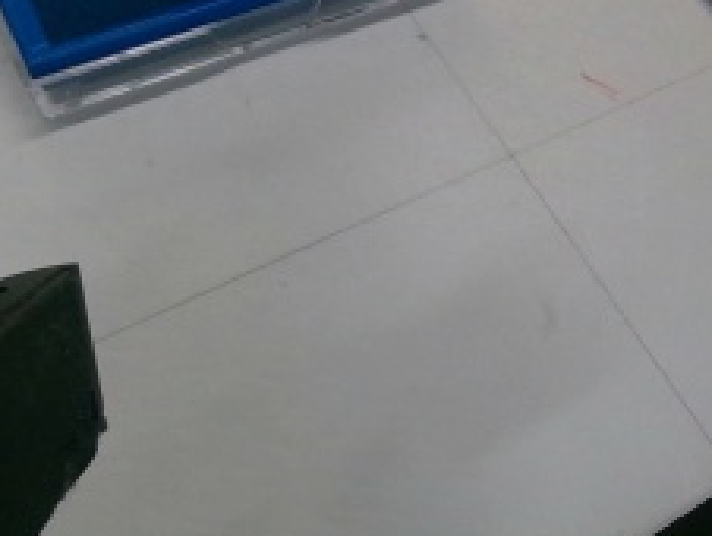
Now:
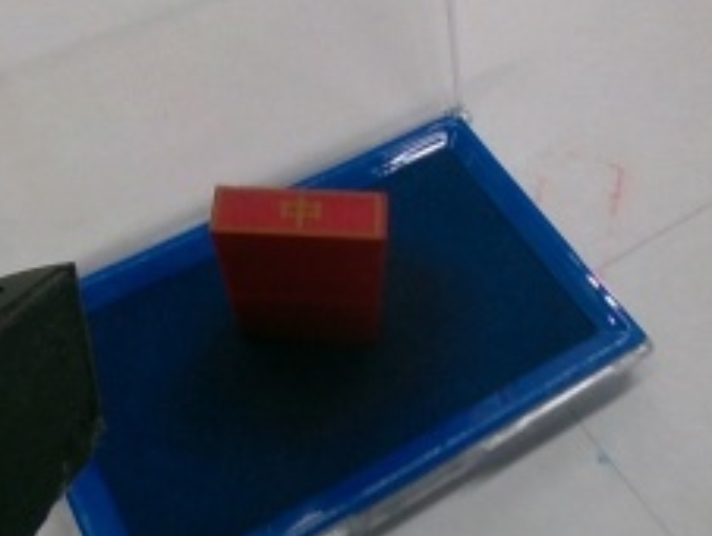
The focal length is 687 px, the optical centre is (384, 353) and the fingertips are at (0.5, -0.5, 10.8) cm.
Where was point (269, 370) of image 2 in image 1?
out of view
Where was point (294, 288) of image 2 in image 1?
out of view
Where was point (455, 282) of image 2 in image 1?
out of view
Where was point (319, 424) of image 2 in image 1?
out of view
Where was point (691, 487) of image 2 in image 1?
[489, 62]
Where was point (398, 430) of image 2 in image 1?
out of view
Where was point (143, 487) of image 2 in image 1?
out of view
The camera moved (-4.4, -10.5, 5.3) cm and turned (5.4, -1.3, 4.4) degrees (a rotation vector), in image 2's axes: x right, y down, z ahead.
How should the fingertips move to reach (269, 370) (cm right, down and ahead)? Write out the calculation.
Match in image 1: out of view, so can't triangulate
Estimated depth ≈ 15.9 cm
Right of the camera = (x − centre x) × depth / focal length = (269 − 384) × 15.9 / 687 = -2.7 cm
Down from the camera = (y − centre y) × depth / focal length = (370 − 353) × 15.9 / 687 = 0.4 cm
Offset = (right, down, depth) − fingertips = (-2.7, 0.4, 15.9) − (0.5, -0.5, 10.8) = (-3.2, 0.9, 5.1) cm
Between the fingers? no
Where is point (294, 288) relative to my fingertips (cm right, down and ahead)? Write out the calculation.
Match in image 1: out of view, so can't triangulate
Estimated depth ≈ 14.2 cm
Right of the camera = (x − centre x) × depth / focal length = (294 − 384) × 14.2 / 687 = -1.9 cm
Down from the camera = (y − centre y) × depth / focal length = (288 − 353) × 14.2 / 687 = -1.3 cm
Offset = (right, down, depth) − fingertips = (-1.9, -1.3, 14.2) − (0.5, -0.5, 10.8) = (-2.4, -0.8, 3.4) cm
Between the fingers? no
